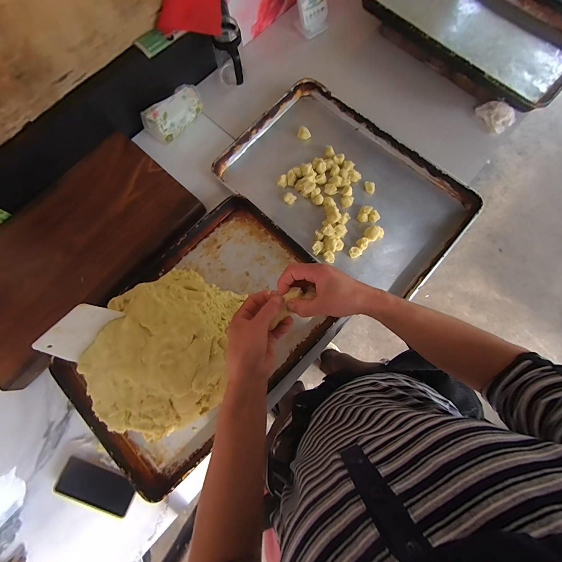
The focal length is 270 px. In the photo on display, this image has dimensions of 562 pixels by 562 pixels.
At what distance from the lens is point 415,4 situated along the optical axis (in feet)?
2.795

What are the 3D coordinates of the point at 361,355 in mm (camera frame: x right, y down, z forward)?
(414, 384, 1415)

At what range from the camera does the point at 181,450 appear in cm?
61.3

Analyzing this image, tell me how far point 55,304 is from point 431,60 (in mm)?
1227

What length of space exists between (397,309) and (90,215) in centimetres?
74.4

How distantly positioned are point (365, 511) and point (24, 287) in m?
0.829

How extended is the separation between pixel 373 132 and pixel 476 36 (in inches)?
17.92

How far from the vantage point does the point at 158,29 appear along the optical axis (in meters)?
0.687

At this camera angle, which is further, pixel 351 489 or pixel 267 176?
pixel 267 176

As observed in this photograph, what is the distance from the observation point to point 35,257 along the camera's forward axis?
67.2 cm

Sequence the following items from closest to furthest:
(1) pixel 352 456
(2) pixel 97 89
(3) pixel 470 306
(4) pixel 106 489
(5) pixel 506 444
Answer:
(5) pixel 506 444
(1) pixel 352 456
(4) pixel 106 489
(2) pixel 97 89
(3) pixel 470 306

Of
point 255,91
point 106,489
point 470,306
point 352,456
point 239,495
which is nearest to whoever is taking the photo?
point 352,456

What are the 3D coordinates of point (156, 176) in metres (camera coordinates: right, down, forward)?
(-0.331, -0.278, 0.727)

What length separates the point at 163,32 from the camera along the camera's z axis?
68.6 centimetres

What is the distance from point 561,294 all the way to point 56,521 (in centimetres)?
225.7

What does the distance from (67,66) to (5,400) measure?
845 millimetres

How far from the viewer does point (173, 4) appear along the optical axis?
66.1 cm

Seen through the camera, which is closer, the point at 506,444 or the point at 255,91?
the point at 506,444

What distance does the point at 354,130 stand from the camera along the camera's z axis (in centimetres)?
79.9

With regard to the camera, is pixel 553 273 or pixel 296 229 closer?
pixel 296 229

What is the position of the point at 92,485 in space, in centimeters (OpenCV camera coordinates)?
(-40.6, 44.1, 59.0)

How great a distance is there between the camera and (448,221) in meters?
0.754

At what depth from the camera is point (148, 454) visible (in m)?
0.617
